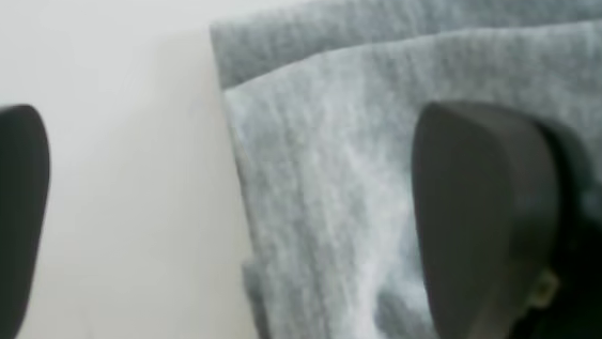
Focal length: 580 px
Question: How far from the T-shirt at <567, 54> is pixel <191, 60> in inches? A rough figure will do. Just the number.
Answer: 4

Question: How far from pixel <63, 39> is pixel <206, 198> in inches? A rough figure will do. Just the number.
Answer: 3

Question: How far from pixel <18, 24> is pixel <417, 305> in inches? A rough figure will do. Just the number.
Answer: 6

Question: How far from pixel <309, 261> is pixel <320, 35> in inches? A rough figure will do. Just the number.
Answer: 3

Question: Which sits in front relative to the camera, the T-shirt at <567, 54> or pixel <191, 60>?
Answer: T-shirt at <567, 54>

